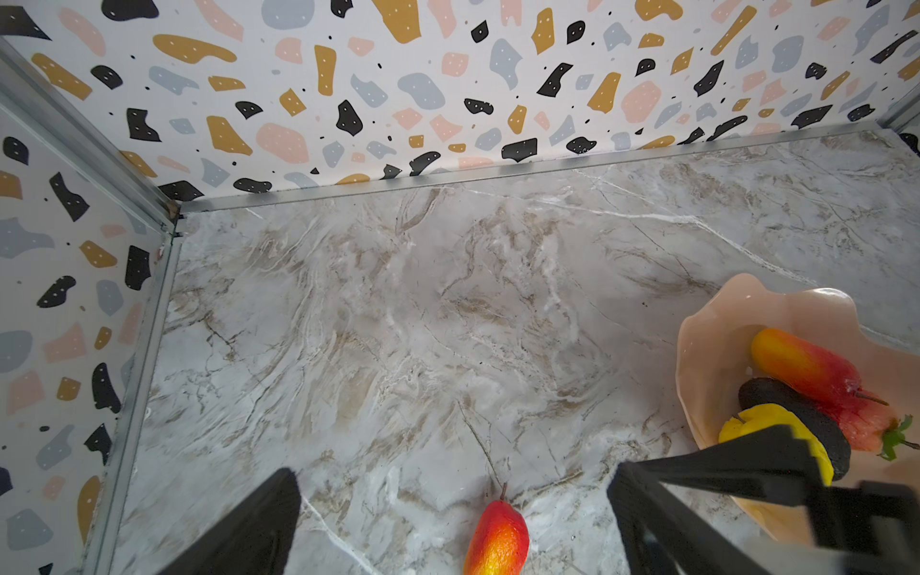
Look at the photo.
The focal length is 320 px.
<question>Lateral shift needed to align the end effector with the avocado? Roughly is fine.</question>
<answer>31 centimeters to the right.</answer>
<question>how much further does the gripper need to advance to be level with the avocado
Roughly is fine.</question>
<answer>Approx. 18 centimeters.</answer>
